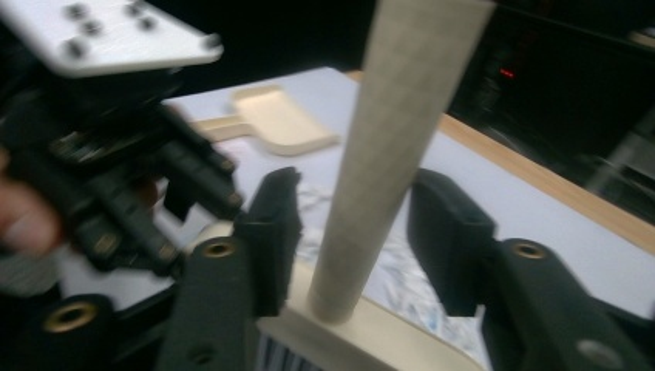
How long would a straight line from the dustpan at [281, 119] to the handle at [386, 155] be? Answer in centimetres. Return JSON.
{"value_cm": 43.5}
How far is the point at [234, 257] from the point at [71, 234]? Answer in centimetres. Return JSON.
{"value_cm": 10.9}
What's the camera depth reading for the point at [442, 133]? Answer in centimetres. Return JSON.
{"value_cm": 51.8}
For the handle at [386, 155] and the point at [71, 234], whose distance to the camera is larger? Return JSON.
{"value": "point at [71, 234]"}
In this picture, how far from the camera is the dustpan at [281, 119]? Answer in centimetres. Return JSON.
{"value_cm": 49.4}
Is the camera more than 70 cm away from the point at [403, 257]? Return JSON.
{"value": false}
